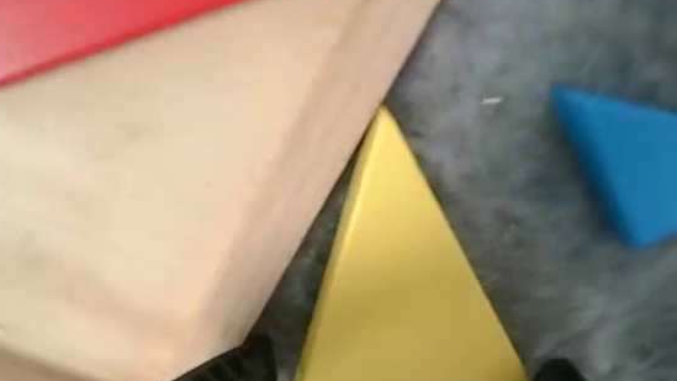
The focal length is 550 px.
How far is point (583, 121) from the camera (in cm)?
9.5
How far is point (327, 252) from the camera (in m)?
0.113
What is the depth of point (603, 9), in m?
0.096
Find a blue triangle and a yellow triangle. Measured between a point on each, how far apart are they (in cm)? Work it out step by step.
Blue triangle: pixel (628, 162), depth ≈ 9.7 cm
Yellow triangle: pixel (401, 322), depth ≈ 11.0 cm
Difference across the image ≈ 4.7 cm
Depth difference = 11.0 - 9.7 = 1.3 cm
Total distance = √(difference across the image² + depth difference²) = √(4.7² + 1.3²) = 4.9 cm
